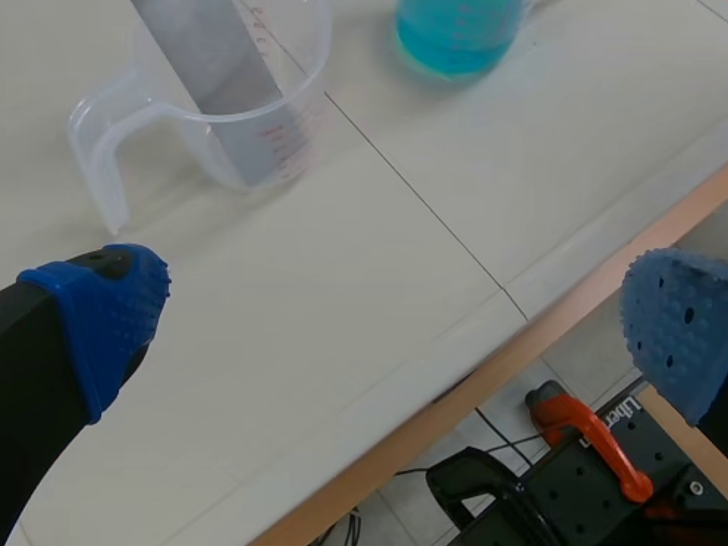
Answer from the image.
Prompt: How far do you reckon pixel [703, 457] is from pixel [21, 148], in cm? A rough figure will do.
Response: about 55 centimetres

Prompt: How far do you reckon pixel [590, 234] is from pixel [480, 330], in cm? A rough figure will do.
Response: about 9 centimetres

Prompt: How far do you reckon pixel [11, 132] is from pixel [154, 91], in cm? A rough figure will do.
Response: about 12 centimetres

Prompt: How far is pixel [480, 330] from me, looking through this camera, in cm? A rough figure will do.
Response: about 30 centimetres

Prompt: What depth would a depth sensor at the camera report for pixel [154, 91], in cm? A rough figure will do.
Response: about 27 centimetres

Prompt: closer one? pixel [703, 457] / pixel [21, 148]
Response: pixel [21, 148]

Prompt: Camera-to-pixel [590, 234] range, in cm? A rough figure will do.
Response: about 32 centimetres

Prompt: I'd like the distance from the camera to pixel [11, 132]. Answer in cm. A rough figure will do.
Response: about 33 centimetres

